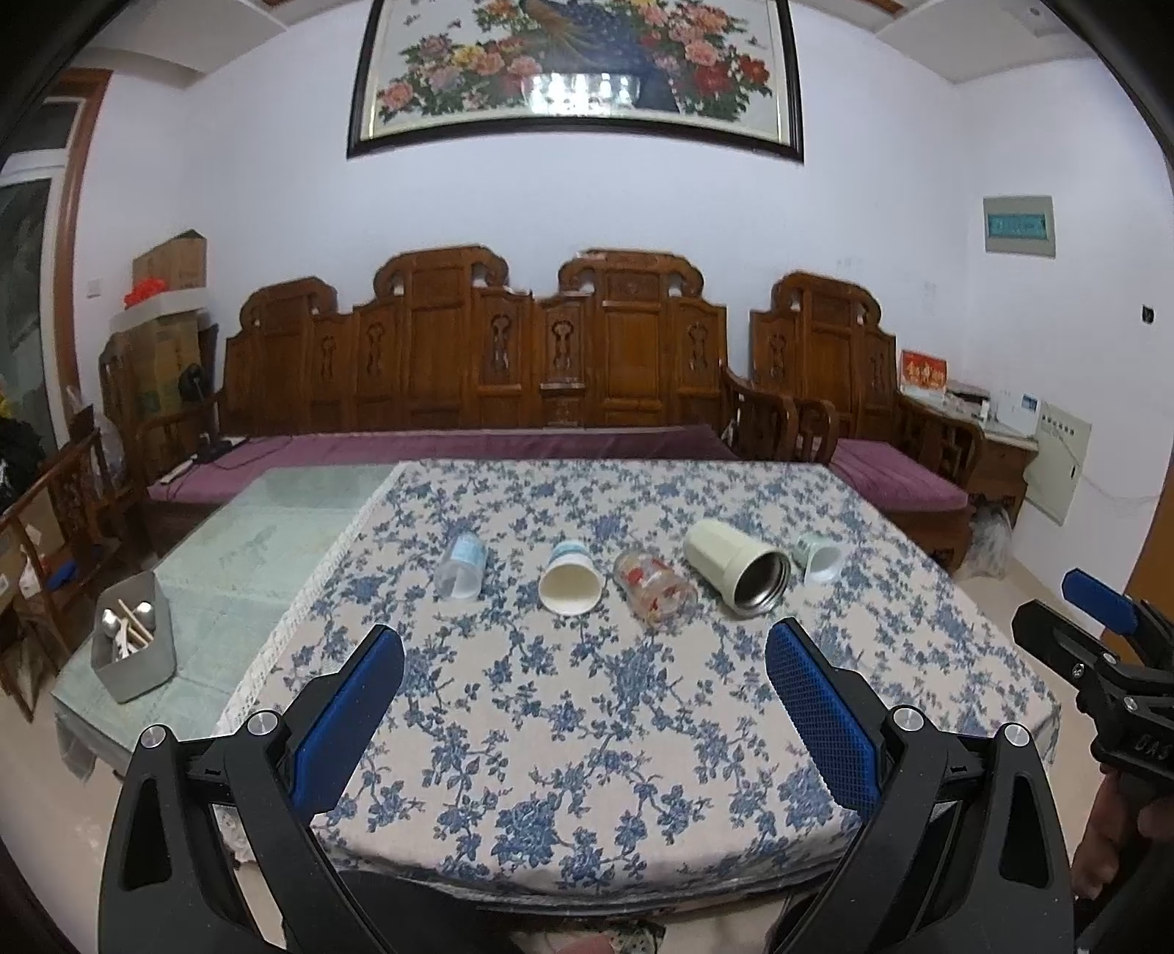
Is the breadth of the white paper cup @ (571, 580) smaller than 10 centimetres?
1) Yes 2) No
1
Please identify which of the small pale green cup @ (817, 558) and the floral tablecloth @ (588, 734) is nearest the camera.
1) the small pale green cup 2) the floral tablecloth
2
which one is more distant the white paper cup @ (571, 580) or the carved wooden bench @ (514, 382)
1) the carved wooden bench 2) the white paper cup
1
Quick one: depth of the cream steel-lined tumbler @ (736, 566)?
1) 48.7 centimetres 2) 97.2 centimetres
1
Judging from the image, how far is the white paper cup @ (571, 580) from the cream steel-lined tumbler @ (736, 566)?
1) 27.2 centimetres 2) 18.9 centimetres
2
